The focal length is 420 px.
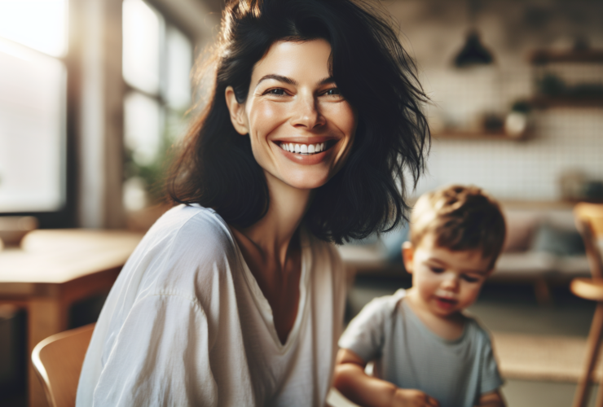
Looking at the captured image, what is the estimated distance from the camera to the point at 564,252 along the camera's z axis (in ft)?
14.6

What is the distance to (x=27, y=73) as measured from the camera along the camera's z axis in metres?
2.83

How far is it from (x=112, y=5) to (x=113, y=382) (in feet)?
12.3

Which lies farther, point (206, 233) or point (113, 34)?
point (113, 34)

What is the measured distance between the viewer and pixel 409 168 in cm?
90

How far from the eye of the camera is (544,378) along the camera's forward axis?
2.50 meters

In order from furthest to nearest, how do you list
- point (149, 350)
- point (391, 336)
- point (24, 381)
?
point (24, 381), point (391, 336), point (149, 350)

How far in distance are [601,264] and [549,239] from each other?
2694 millimetres

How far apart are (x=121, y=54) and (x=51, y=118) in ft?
2.89

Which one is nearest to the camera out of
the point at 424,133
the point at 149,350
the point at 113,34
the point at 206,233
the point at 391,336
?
the point at 149,350

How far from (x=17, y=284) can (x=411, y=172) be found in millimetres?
1241

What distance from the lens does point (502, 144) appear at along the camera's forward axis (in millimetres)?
5719

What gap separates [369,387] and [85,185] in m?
3.23

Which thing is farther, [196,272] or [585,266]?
[585,266]

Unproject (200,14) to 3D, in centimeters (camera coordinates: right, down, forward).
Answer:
(-133, -248, 544)

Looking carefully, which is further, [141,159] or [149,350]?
[141,159]

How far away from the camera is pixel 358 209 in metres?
0.89

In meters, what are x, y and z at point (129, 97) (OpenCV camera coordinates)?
(-1.68, -1.04, 4.06)

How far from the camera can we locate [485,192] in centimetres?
107

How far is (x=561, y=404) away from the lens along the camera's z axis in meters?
2.24

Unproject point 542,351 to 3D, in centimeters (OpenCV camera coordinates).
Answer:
(168, 103, 291)

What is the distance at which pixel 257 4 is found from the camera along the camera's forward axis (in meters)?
0.73

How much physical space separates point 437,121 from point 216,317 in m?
5.53
